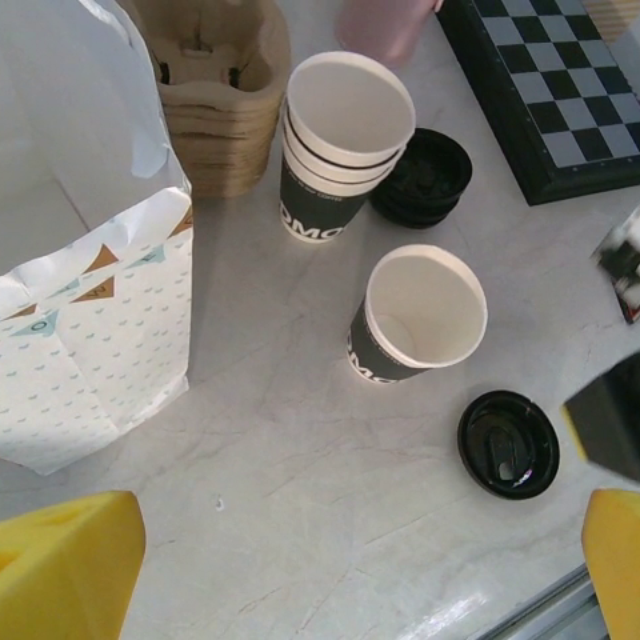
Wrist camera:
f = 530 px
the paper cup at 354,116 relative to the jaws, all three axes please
left by 0.004 metres, up by 0.041 metres and forward by 0.325 metres

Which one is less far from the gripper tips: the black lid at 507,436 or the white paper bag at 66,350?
the white paper bag

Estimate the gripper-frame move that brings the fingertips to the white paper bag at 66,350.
left by 0.116 metres, down by 0.027 metres and forward by 0.111 metres

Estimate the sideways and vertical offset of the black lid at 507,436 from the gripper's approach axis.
right by 0.127 metres and down by 0.212 metres

